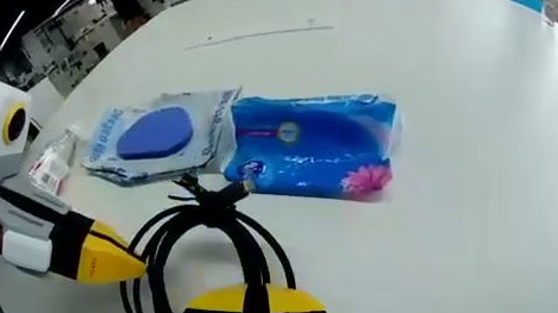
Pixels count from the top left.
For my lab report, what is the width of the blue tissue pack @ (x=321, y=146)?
Around 77 millimetres.

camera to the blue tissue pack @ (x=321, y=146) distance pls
Around 193 millimetres.

